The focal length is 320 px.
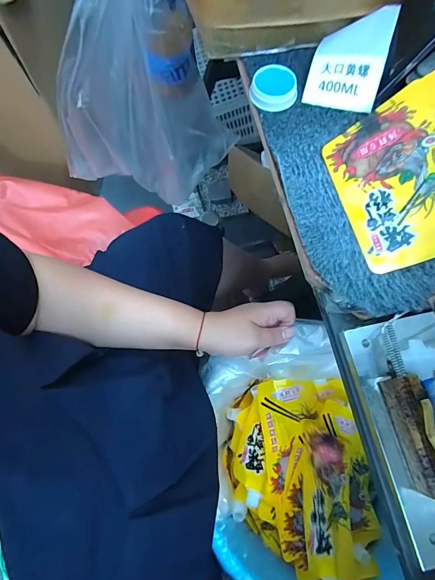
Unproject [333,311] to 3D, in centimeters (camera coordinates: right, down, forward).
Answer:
(13.4, 2.7, 36.1)

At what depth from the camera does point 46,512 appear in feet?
0.70

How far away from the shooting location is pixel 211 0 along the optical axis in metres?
0.43

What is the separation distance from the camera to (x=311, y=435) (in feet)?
1.51

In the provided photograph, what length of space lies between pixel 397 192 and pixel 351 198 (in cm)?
5.0

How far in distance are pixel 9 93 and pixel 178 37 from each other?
1.742 ft

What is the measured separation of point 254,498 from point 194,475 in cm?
12.3

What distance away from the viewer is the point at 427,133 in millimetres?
358

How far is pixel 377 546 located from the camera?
0.45 meters

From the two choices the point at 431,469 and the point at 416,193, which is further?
the point at 416,193

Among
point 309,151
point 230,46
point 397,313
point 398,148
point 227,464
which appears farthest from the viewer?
point 227,464

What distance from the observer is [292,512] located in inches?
18.19

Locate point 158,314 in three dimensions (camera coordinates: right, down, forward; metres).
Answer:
(-0.070, 0.033, 0.391)

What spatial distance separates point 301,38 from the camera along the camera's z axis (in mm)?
458

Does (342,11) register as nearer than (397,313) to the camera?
No

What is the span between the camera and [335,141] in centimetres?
40.5

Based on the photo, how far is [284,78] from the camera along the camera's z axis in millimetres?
448

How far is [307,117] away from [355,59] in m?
0.09

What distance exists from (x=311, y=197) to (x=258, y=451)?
0.37m

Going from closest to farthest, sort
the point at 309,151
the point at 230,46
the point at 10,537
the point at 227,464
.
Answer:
the point at 10,537 < the point at 309,151 < the point at 230,46 < the point at 227,464

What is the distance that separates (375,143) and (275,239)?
64.4 centimetres

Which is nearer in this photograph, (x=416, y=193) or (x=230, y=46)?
(x=416, y=193)

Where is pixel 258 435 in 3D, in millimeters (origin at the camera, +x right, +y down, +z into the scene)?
(66, 230, 485)
